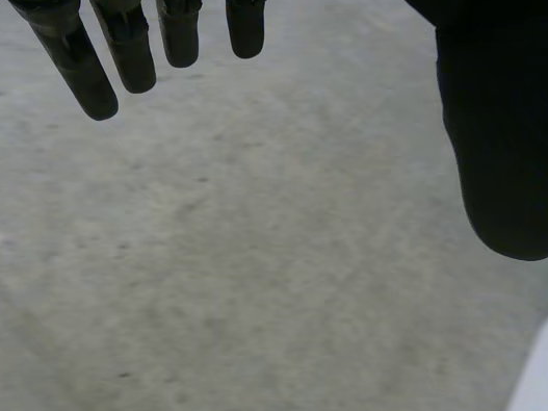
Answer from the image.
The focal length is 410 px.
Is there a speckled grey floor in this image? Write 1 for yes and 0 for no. 1
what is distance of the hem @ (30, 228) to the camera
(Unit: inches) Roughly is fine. I'd need a view that shows the hem, and this one doesn't.
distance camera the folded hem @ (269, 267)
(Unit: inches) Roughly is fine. I can't find the folded hem in this picture.
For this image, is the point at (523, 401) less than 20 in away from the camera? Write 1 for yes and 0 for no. 0
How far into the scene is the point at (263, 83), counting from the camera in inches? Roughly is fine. around 35 in
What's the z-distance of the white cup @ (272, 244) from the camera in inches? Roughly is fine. I don't see the white cup anywhere in the frame.
